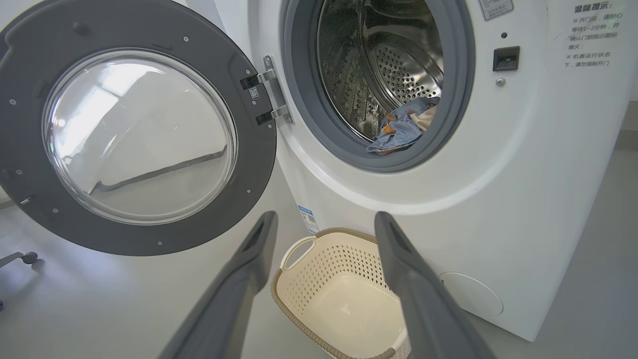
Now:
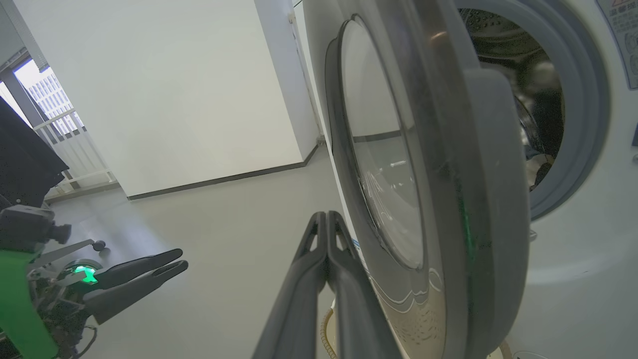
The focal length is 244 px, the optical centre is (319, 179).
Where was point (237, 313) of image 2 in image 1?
[191, 297]
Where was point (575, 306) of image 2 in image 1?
[470, 224]
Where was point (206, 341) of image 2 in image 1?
[161, 329]
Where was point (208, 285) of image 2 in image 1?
[158, 277]
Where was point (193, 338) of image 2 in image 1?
[146, 329]
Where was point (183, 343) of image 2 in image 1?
[136, 336]
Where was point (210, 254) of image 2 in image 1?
hidden
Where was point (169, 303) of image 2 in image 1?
[116, 302]
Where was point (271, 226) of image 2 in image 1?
hidden
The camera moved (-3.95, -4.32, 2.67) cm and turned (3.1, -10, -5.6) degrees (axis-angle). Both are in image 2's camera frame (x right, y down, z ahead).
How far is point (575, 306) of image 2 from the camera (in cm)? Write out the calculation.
Match in image 1: (470, 224)
Lens distortion: too large to triangulate
Depth ~ 26.6 cm
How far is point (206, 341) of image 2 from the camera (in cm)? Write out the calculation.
Match in image 1: (161, 329)
Lens distortion: small
Without the rotation = (161, 329) rotated by (-3.1, 10, 5.6) degrees = (199, 319)
Disparity in y = 319 - 341 = -22 px
Pixels from centre = 319 - 179 = 140 px
Depth = (focal length * move down - pixels from centre * move ahead) / disparity = (244 * (-4.32) - 140 * 2.67) / (-22) = (-1054.08 - 373.8) / (-22) = -1427.88 / (-22) = 64.9 cm
